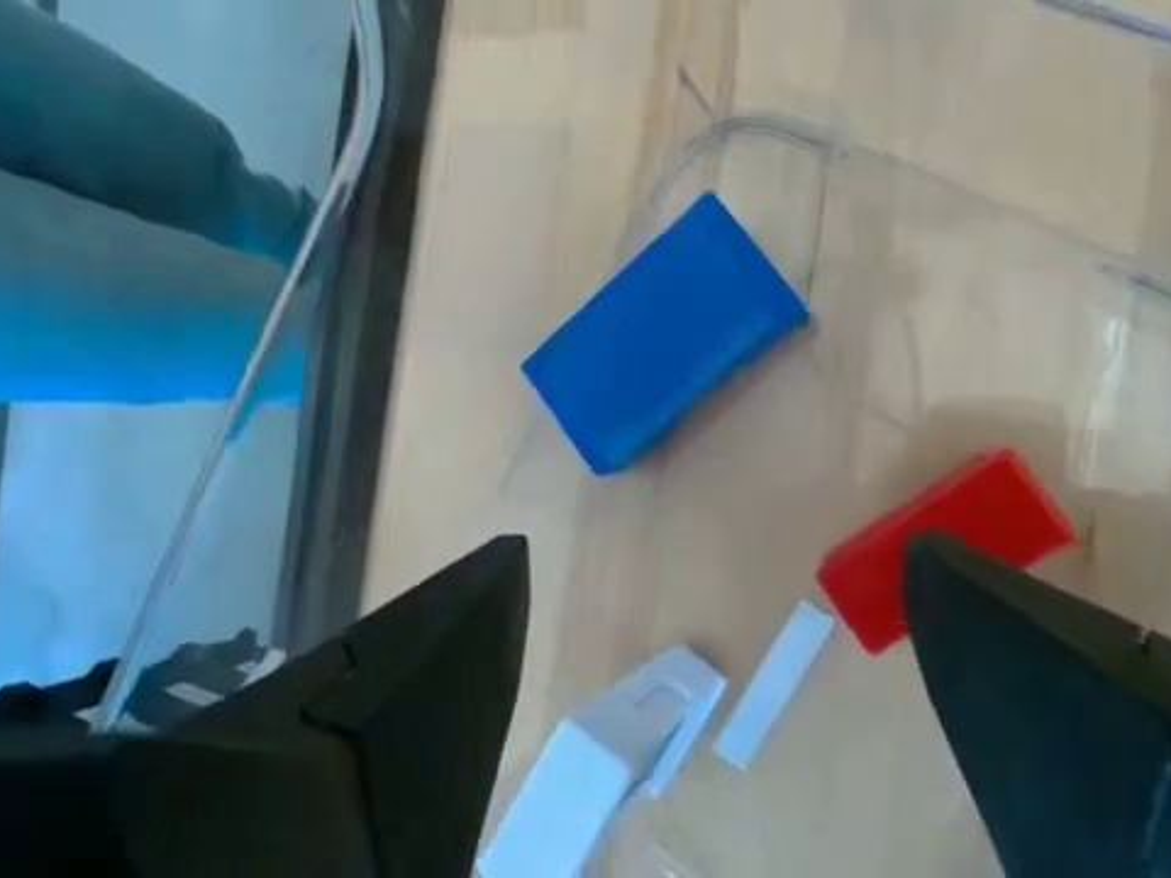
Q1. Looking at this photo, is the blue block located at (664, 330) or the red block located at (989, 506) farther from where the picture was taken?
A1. blue block

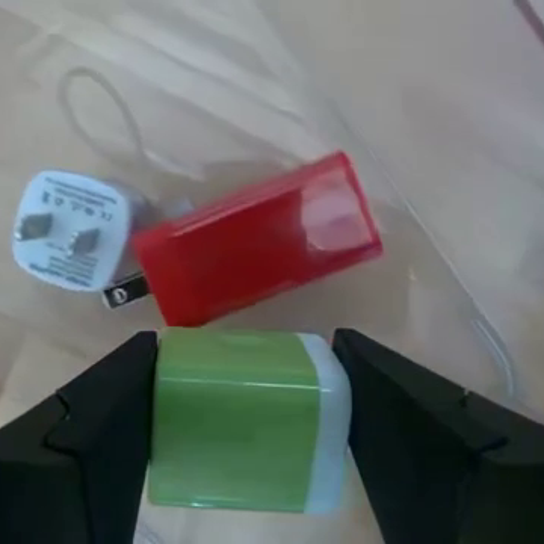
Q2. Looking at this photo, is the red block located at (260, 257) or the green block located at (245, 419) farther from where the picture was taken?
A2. red block

